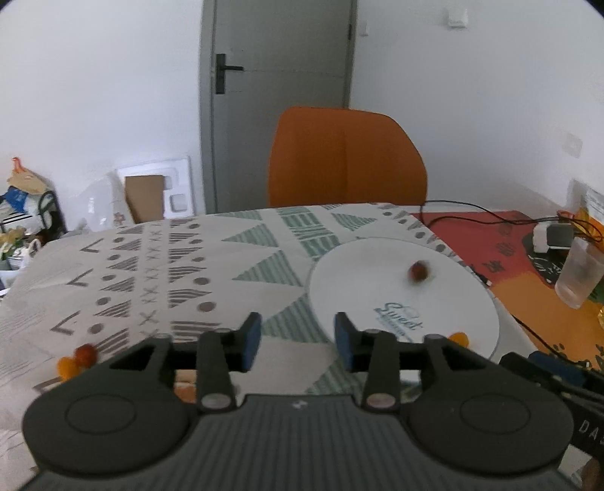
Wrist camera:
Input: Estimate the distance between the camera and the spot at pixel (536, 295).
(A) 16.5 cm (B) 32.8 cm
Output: B
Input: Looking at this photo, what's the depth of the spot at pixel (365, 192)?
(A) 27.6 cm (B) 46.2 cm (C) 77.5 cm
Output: C
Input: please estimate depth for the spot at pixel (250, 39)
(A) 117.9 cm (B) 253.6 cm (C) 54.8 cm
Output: A
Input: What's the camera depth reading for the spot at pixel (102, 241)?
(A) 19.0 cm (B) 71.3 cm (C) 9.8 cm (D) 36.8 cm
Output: D
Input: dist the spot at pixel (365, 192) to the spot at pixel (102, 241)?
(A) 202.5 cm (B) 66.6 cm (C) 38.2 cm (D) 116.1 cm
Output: B
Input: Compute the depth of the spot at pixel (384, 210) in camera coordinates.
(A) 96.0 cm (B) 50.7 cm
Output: B
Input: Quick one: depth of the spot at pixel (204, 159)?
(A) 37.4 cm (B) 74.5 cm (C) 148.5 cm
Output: C
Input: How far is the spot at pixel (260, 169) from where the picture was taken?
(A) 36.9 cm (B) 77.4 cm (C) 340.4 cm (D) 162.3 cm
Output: D
